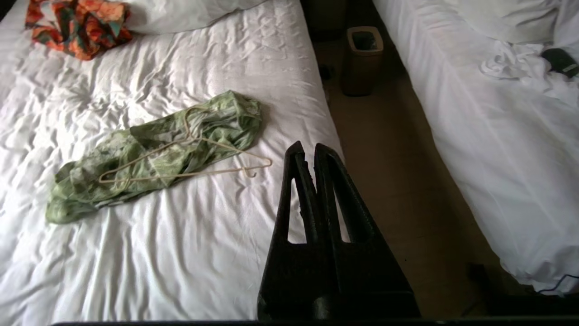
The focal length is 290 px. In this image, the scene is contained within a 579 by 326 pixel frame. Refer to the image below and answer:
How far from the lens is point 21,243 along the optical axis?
63.5 centimetres

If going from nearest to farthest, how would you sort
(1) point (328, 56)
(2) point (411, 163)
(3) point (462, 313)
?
(3) point (462, 313) → (2) point (411, 163) → (1) point (328, 56)

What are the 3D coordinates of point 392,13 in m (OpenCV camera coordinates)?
(0.497, -0.729, 1.402)

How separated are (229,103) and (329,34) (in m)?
1.414

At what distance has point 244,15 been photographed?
3.660 feet

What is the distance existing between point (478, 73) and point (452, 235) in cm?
67.9

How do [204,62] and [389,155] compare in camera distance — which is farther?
[389,155]

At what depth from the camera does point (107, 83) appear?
3.054ft

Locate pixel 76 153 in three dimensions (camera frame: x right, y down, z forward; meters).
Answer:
(-0.574, -0.029, 0.775)

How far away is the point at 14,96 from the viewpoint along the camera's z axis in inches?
35.20

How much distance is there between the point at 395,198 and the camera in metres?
1.355

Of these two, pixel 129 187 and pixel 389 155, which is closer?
pixel 129 187

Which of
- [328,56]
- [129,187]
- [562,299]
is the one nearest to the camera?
[129,187]

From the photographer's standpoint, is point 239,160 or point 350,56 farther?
point 350,56

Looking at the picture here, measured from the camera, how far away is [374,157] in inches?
58.64

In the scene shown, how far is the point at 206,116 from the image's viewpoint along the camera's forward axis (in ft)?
2.571

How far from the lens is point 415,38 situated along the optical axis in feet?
4.002

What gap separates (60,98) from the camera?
0.890 meters

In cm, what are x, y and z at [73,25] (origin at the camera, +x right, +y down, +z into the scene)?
(-72.2, -46.2, 95.7)

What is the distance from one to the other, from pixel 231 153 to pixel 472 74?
0.838 meters

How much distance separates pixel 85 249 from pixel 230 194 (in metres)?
0.329

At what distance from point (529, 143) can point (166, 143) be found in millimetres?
970

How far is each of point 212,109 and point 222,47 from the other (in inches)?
12.83
